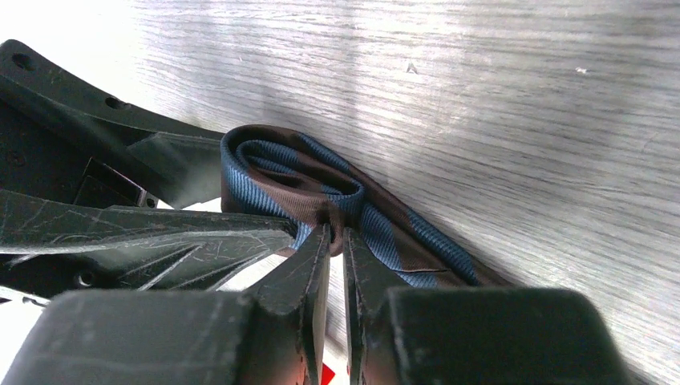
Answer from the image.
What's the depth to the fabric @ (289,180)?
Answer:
around 144 millimetres
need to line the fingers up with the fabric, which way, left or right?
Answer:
left
